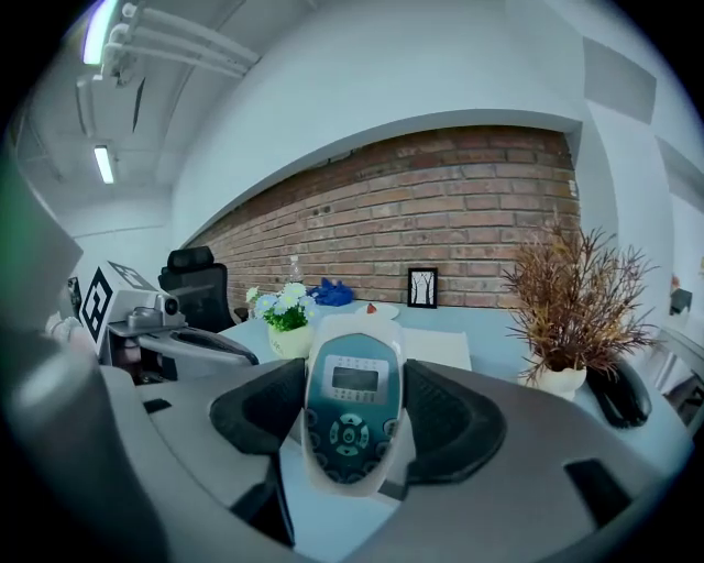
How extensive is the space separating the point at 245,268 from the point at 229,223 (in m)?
0.487

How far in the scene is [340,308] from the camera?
0.695m

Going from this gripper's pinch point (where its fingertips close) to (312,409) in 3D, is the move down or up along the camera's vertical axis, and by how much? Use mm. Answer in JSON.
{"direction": "down", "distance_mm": 18}

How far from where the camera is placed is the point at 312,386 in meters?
0.081

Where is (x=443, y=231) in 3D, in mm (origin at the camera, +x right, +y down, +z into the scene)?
(328, -180, 551)

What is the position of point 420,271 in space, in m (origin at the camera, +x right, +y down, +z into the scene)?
(0.255, -0.037, 0.606)

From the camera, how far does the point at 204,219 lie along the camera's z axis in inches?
50.74

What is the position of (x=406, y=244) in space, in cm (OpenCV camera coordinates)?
(20.6, -14.1, 62.5)

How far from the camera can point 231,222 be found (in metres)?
1.251

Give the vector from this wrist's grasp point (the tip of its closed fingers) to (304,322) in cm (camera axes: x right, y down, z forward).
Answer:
(-10.6, 4.3, 25.7)

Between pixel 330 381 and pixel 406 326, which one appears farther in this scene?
pixel 406 326

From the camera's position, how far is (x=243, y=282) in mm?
1311

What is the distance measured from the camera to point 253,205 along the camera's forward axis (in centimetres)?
104.1

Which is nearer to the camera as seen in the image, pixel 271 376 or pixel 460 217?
pixel 271 376

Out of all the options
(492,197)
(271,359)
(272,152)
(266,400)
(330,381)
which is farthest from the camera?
(272,152)

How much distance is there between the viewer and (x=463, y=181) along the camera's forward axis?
479mm

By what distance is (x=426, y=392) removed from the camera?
0.213 feet

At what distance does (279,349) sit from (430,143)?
2.757ft

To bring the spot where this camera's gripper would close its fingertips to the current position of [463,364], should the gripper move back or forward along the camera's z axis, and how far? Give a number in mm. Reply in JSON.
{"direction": "forward", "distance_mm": 84}

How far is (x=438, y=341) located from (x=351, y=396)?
0.238 metres

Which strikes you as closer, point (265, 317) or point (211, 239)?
point (265, 317)

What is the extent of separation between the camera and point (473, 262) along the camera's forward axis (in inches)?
20.47

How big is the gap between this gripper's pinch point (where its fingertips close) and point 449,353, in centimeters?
20.2

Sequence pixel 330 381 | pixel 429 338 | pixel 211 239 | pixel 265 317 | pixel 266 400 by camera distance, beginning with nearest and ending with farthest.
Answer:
pixel 266 400 < pixel 330 381 < pixel 429 338 < pixel 265 317 < pixel 211 239

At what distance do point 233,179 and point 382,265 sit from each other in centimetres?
117.3

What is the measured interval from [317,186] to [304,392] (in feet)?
2.895
